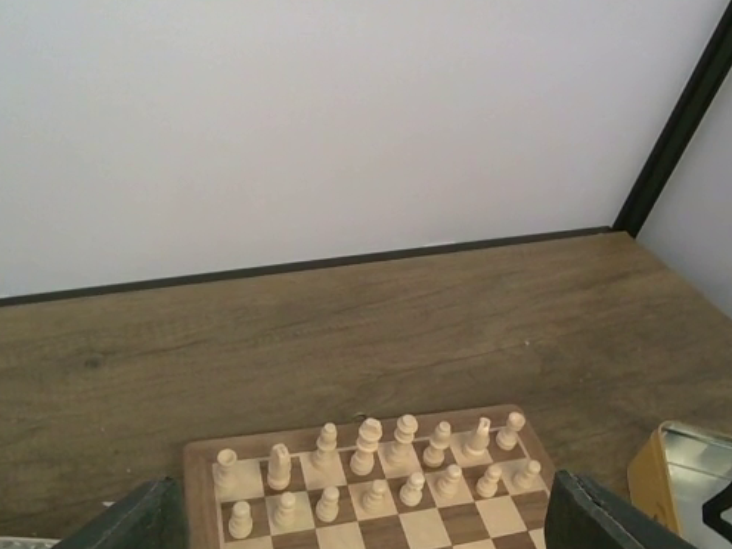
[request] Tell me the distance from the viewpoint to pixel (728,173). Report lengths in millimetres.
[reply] Approximately 769 millimetres.
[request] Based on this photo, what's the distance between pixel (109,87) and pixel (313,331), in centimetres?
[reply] Close to 28.6 centimetres.
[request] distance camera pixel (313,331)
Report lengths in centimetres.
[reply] That's 58.3 centimetres.
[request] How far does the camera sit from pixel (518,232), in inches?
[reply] 32.9 inches from the camera.
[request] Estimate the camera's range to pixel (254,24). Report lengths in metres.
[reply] The camera is 0.514 metres from pixel (254,24).
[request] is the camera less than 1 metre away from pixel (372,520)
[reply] yep
